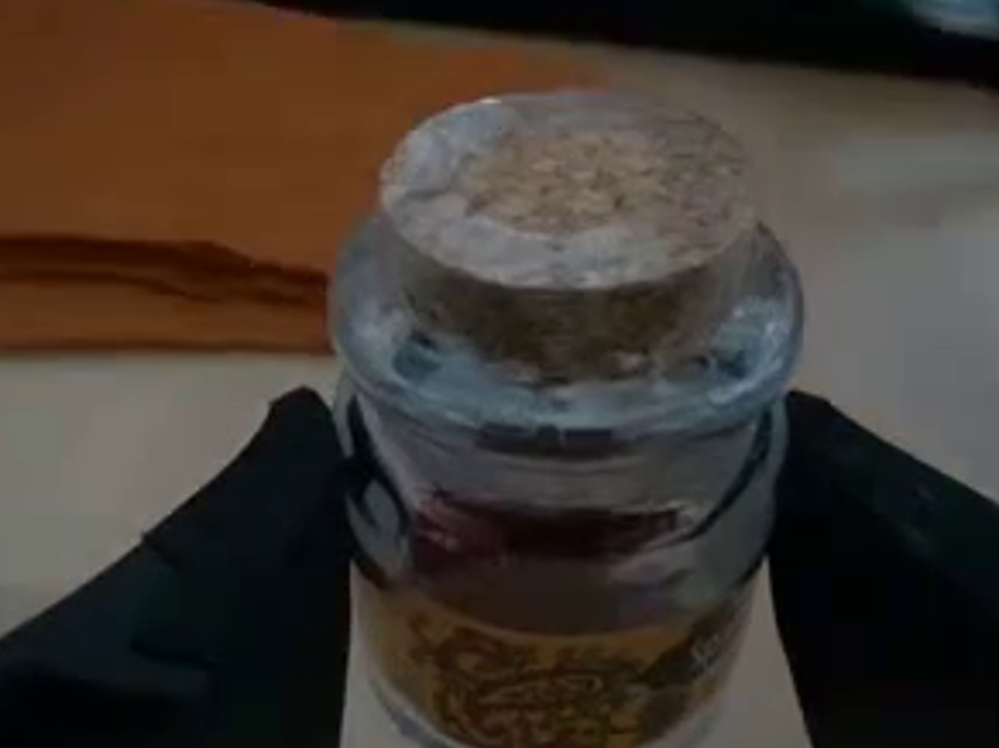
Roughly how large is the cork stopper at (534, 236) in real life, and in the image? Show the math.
True size ≈ 2.5 cm
Edge pixels: (396, 236), (750, 236)
Size in pixels = 750 - 396 = 354 px
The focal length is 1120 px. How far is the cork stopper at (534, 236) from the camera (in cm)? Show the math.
Depth = focal length × true size / size in pixels = 1120 × 2.5 / 354 = 7.9 cm
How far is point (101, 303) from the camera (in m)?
0.260
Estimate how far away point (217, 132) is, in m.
0.299
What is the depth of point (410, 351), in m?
0.081
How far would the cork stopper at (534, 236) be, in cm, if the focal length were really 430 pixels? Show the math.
Depth = focal length × true size / size in pixels = 430 × 2.5 / 354 = 3.0 cm
